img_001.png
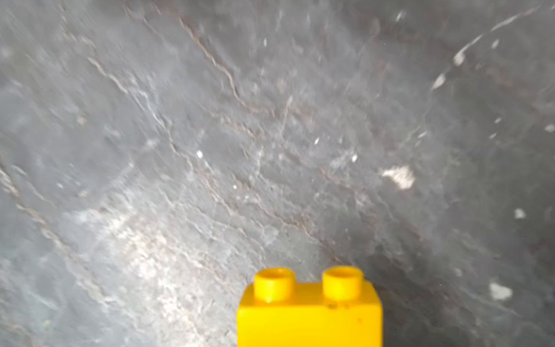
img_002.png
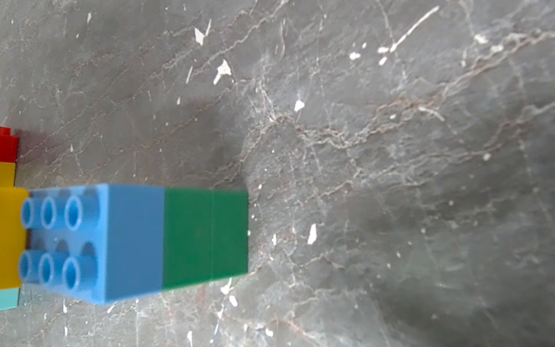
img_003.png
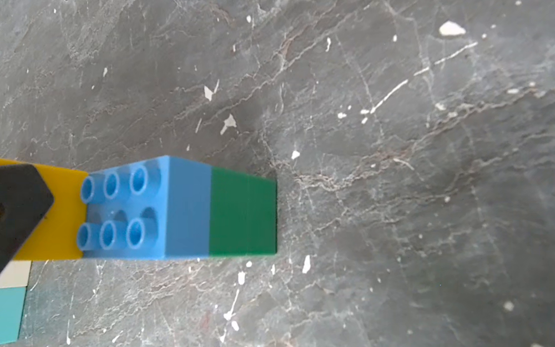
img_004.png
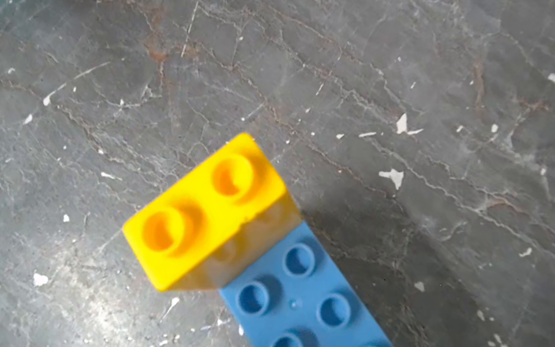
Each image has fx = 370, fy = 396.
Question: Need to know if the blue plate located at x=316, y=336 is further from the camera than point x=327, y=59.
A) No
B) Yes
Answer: A

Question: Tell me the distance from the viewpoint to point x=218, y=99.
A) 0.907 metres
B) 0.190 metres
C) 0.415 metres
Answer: B

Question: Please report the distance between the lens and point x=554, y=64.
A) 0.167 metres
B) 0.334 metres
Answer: A

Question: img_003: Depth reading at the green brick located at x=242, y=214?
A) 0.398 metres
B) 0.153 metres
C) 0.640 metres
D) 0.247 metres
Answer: B

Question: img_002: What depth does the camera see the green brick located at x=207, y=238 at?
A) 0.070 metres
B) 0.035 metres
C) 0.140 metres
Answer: C

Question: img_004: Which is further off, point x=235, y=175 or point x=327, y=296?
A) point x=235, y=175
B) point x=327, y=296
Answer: B

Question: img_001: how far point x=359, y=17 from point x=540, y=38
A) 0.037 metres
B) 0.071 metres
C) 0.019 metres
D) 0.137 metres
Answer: B

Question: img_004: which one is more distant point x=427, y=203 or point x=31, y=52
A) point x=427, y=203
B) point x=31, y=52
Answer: B

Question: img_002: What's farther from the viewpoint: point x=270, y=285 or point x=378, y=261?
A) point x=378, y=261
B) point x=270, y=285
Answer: B

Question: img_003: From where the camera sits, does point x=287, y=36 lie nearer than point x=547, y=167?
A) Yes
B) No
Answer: B

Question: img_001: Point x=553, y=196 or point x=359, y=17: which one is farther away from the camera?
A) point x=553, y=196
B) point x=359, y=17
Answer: B

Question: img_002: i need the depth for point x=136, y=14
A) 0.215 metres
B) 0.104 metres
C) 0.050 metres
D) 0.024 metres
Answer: A

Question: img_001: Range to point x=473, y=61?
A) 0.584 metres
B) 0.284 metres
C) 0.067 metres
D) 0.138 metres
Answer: D

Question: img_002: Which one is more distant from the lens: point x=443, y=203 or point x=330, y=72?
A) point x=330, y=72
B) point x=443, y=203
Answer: A

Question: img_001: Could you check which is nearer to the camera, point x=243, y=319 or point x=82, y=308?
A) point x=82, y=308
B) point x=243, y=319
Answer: B

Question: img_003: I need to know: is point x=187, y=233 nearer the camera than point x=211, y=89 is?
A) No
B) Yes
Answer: B

